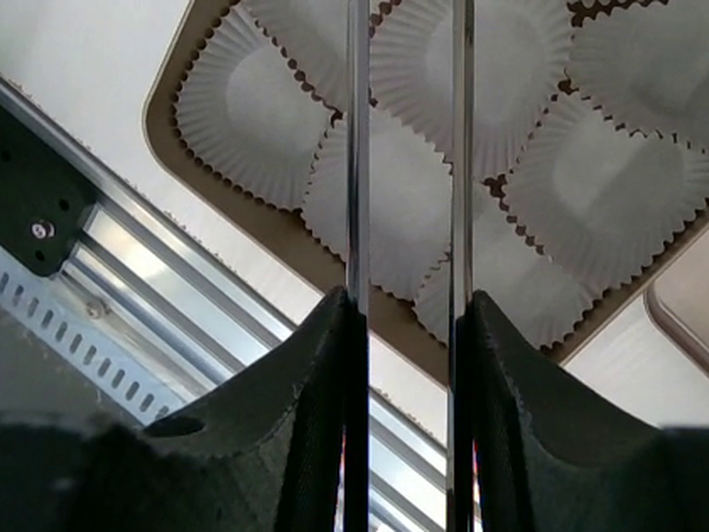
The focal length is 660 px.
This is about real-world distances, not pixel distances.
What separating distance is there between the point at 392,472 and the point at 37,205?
0.238 metres

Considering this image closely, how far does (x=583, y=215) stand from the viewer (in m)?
0.252

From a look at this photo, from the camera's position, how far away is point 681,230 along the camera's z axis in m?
0.218

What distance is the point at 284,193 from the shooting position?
0.283 metres

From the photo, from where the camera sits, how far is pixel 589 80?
217 millimetres

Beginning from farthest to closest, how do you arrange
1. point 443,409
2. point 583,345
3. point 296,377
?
point 443,409 > point 583,345 > point 296,377

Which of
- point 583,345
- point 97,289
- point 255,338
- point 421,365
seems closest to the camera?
point 583,345

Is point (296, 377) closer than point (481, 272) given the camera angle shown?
Yes

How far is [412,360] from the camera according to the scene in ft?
0.889

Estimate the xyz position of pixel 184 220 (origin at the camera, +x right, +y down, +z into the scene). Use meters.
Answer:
(-0.085, -0.024, 0.344)

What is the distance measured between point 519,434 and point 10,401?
1.515ft

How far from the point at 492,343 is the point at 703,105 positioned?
0.534 ft

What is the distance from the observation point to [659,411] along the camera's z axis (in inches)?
11.34

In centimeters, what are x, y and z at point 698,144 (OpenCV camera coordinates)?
(11.7, -4.1, 21.2)

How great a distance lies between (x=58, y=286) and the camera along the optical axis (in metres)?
0.398

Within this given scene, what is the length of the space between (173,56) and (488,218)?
13.4 centimetres

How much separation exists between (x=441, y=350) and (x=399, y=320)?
2.2 centimetres

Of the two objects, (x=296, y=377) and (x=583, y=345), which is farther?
(x=583, y=345)

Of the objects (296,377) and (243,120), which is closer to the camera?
(296,377)

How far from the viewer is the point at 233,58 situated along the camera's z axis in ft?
0.885

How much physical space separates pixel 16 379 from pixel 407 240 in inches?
11.92

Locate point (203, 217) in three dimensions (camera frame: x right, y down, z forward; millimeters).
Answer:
(-75, -25, 339)

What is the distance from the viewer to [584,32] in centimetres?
21.3
